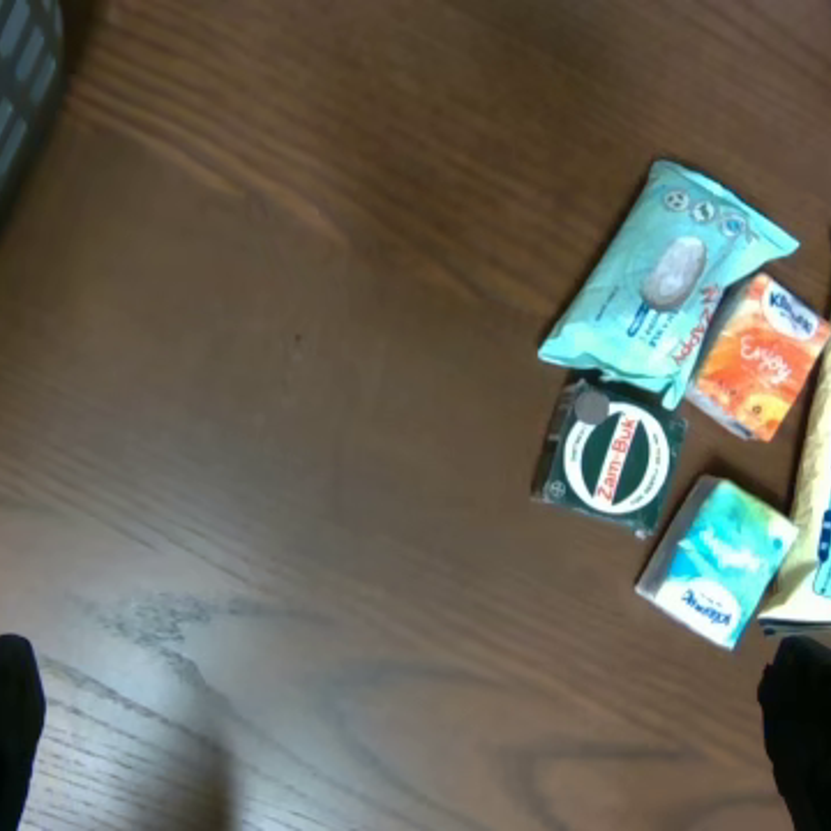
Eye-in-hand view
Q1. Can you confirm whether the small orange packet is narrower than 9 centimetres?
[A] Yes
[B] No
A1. [A] Yes

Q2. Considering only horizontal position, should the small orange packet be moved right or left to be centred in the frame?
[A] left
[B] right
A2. [A] left

